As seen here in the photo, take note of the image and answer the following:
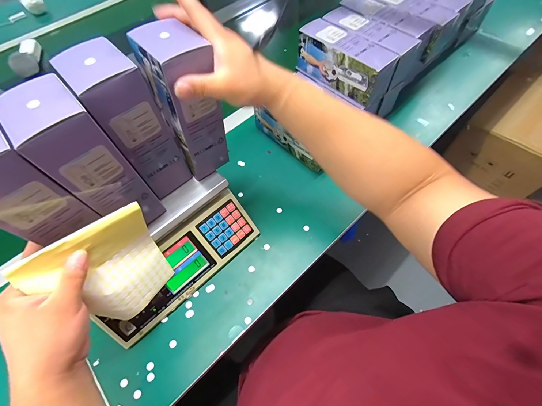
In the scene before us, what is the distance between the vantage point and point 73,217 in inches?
12.01

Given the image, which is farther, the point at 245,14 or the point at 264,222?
the point at 245,14

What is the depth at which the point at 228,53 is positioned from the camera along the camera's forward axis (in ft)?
1.00

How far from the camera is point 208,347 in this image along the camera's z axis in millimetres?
404

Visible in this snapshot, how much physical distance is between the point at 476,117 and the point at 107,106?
115.7 centimetres

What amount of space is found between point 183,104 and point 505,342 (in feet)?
1.24

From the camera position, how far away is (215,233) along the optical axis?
44.6cm

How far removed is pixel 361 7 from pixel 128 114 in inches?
21.07

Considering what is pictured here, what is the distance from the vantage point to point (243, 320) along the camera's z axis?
16.45 inches

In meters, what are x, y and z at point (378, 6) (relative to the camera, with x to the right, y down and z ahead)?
(0.226, -0.412, 0.556)

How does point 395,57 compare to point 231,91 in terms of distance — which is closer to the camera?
point 231,91

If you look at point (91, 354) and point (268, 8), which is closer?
point (91, 354)

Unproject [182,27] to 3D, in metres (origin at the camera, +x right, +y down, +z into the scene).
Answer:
(-0.105, -0.209, 0.316)

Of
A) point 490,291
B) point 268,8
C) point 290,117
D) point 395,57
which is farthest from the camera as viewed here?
point 268,8

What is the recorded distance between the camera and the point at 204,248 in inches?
17.37

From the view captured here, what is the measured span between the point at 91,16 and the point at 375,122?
1291 mm

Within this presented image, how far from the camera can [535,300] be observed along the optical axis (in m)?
0.19

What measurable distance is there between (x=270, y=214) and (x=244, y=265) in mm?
109

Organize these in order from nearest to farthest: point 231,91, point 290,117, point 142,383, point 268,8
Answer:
point 231,91 < point 290,117 < point 142,383 < point 268,8

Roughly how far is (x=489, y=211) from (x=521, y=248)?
0.05 m

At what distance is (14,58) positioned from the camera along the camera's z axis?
75.1 cm

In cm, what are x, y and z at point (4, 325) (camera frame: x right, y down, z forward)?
(-24.9, 11.5, 24.7)
